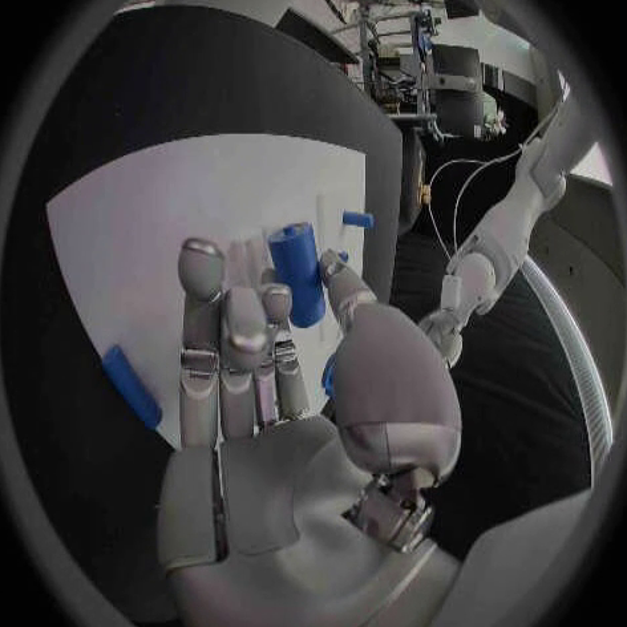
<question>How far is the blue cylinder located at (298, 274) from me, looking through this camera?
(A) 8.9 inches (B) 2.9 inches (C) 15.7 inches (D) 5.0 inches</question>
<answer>D</answer>
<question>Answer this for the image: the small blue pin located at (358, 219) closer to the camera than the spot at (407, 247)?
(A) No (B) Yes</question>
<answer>B</answer>
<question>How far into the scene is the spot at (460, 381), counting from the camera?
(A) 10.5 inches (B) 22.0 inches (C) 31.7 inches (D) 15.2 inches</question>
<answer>C</answer>
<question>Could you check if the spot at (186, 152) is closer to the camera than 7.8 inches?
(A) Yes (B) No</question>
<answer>A</answer>
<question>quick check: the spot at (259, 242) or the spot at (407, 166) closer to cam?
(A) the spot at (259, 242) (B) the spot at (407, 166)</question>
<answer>A</answer>
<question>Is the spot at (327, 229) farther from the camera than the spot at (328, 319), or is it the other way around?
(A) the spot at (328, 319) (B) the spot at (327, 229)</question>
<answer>A</answer>
